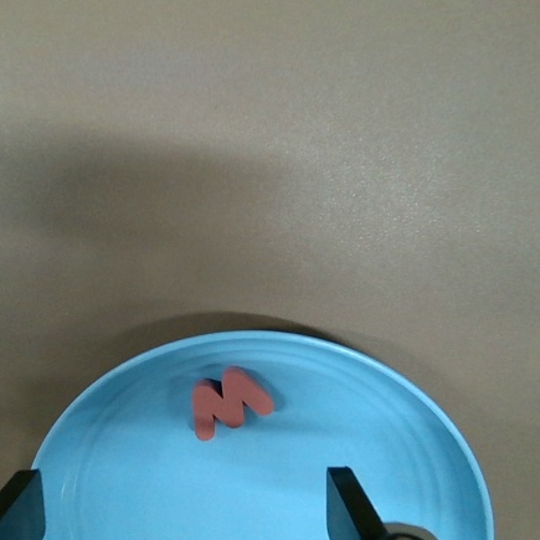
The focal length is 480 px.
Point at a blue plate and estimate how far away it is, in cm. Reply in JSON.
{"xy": [158, 509], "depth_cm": 22.3}
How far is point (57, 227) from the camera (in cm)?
20.0
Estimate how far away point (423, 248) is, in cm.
19.5
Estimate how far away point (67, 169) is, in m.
0.195
